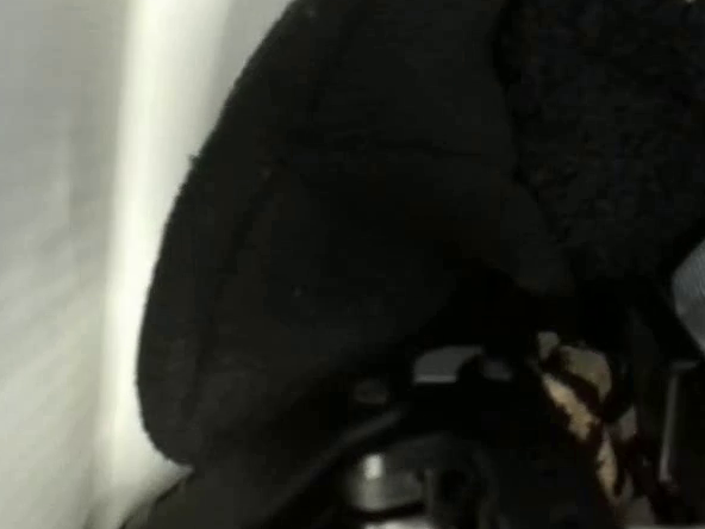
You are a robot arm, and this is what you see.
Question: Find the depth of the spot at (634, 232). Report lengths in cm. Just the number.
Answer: 15.0

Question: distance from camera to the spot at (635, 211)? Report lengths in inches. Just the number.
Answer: 5.9

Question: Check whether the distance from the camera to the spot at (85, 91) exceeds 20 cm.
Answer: Nope

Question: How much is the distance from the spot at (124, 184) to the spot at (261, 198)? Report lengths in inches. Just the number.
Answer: 2.3

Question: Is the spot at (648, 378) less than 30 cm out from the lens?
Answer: Yep

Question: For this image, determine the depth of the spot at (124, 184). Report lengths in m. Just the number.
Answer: 0.177

